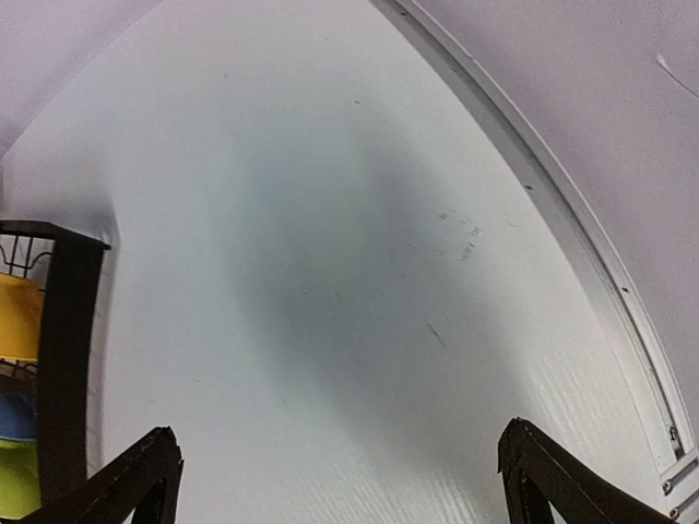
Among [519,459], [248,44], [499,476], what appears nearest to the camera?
[519,459]

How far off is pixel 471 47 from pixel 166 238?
10.58 inches

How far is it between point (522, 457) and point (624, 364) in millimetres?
154

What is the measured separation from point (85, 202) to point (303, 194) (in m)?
0.226

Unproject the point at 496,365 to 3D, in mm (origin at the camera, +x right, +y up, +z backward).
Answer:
(88, -58, -196)

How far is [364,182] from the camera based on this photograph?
234 mm

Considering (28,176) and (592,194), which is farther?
(28,176)

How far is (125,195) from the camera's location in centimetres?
28.4

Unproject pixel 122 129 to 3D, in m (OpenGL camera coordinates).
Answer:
(-0.209, 0.128, -0.302)

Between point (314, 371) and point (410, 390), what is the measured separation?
0.059 meters

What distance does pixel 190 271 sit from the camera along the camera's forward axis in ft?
0.831

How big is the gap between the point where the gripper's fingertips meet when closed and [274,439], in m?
0.145

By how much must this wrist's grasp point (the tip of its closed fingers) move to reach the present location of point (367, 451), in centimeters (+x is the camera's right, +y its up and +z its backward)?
(1.6, -6.0, -11.1)

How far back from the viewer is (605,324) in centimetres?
18.4

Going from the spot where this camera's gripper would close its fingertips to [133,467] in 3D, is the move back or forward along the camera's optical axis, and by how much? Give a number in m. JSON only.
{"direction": "back", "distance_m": 0.023}

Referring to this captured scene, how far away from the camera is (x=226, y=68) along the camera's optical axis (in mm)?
282

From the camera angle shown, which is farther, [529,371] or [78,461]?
[78,461]

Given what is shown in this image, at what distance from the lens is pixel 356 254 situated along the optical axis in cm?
22.7

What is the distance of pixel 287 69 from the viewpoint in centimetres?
26.6

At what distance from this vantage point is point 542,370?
7.44 inches

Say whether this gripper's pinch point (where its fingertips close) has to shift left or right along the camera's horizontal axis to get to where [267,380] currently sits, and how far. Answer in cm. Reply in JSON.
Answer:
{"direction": "left", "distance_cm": 4.7}

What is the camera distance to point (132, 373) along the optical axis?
0.253 m

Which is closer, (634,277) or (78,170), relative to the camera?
(634,277)

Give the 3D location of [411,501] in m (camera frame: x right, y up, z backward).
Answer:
(0.042, -0.144, -0.193)

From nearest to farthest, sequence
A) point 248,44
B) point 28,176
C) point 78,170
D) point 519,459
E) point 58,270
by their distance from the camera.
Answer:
point 519,459 → point 58,270 → point 248,44 → point 78,170 → point 28,176

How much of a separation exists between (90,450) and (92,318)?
4.67 inches

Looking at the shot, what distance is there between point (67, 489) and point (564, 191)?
41.8 centimetres
